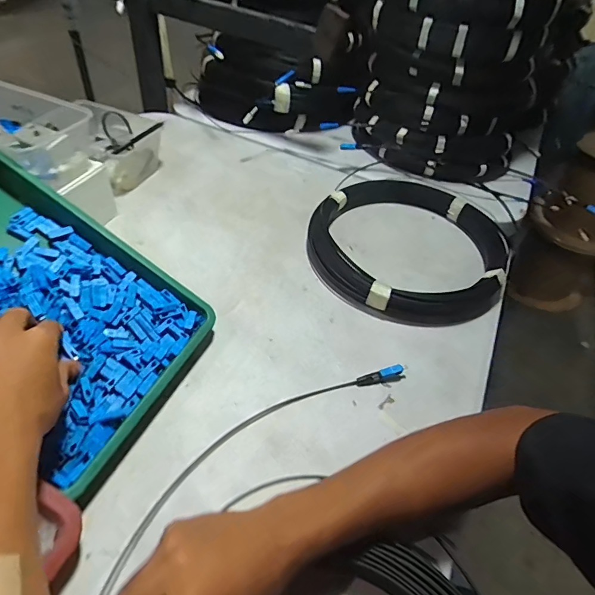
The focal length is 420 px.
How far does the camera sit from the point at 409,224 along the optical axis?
0.69 meters

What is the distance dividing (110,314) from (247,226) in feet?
0.87

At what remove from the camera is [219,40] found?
79.2 cm

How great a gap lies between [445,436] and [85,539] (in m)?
0.31

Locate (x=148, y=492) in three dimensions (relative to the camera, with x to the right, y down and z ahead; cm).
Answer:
(-13.7, 17.9, 39.0)

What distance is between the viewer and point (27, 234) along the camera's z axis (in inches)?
18.33

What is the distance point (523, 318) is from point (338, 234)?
116.9 centimetres

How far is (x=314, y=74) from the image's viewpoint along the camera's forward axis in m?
0.78

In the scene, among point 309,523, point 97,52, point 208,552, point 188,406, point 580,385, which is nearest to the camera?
point 208,552

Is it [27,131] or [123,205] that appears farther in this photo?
[123,205]

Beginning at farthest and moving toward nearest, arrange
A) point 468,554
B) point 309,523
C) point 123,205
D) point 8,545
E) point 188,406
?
point 468,554 → point 123,205 → point 188,406 → point 309,523 → point 8,545

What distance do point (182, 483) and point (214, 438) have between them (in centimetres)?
5.0

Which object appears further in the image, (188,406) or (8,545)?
(188,406)

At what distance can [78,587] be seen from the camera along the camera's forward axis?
33.1 centimetres

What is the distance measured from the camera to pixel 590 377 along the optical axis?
1416mm

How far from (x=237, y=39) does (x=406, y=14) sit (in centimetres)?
28.8

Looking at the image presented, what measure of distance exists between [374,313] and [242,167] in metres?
0.38

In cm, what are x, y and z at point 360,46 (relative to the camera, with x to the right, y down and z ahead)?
(12.0, -48.0, 81.1)

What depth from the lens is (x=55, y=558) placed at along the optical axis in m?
0.32

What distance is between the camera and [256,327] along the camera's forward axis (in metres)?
0.52

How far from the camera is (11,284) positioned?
0.42 m

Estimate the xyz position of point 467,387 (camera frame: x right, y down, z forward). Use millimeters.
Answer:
(192, 102, 480)

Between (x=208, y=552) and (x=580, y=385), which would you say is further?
(x=580, y=385)
